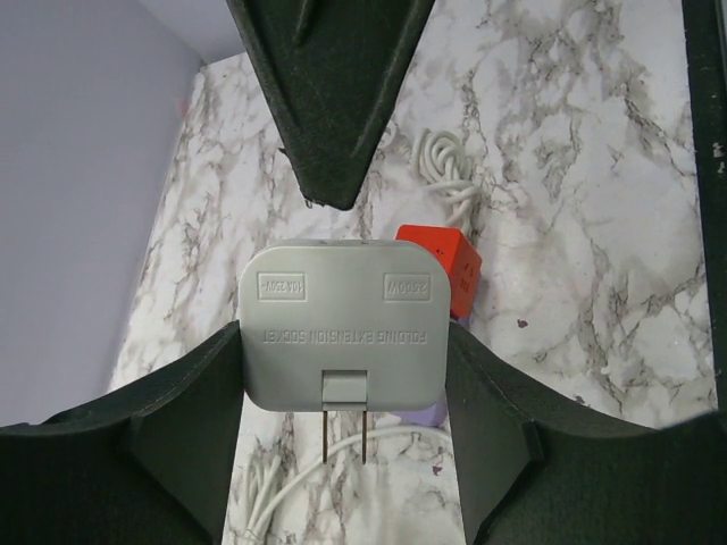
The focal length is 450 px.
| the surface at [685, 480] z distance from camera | 1.5 inches. |
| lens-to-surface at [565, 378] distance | 14.7 inches. |
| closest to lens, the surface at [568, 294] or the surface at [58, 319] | The surface at [568, 294]. |
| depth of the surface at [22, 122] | 22.2 inches. |
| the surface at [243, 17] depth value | 3.6 inches. |
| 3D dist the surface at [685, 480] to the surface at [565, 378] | 14.5 inches. |
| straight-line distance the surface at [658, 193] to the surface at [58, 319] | 28.2 inches. |
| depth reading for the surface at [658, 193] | 15.2 inches. |
